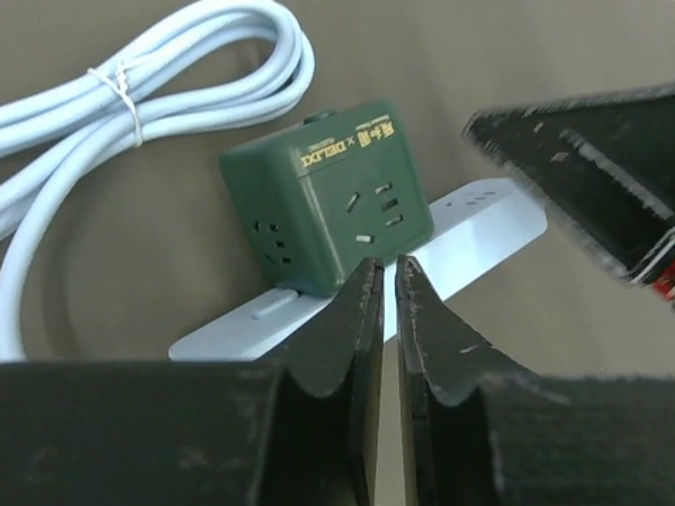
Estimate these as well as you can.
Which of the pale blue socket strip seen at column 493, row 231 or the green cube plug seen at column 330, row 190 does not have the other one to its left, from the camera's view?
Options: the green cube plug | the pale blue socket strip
the green cube plug
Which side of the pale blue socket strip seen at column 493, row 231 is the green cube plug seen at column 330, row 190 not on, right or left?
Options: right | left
right
